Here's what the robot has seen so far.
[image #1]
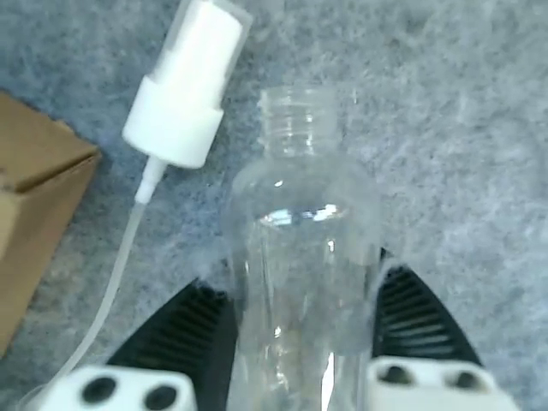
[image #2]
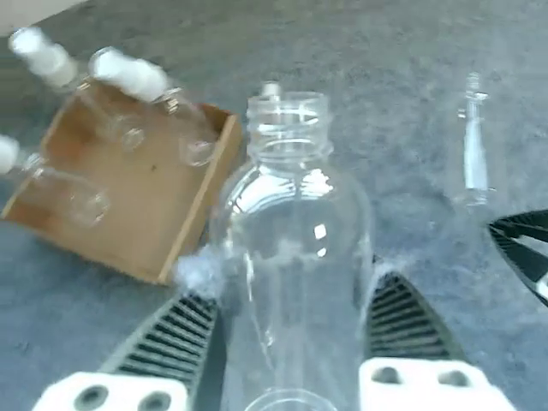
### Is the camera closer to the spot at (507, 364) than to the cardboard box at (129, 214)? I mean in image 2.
Yes

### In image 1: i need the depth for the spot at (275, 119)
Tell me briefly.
The camera is 11.3cm from the spot at (275, 119).

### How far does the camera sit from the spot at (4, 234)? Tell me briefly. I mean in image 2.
The spot at (4, 234) sits about 36.1cm away.

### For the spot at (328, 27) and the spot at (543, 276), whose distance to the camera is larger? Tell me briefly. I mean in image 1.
I think the spot at (543, 276).

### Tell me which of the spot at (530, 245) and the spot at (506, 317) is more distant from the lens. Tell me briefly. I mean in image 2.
It would be the spot at (506, 317).

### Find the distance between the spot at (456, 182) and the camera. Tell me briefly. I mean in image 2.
About 32.5cm.

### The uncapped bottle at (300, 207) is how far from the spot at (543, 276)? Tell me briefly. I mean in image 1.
8.7cm

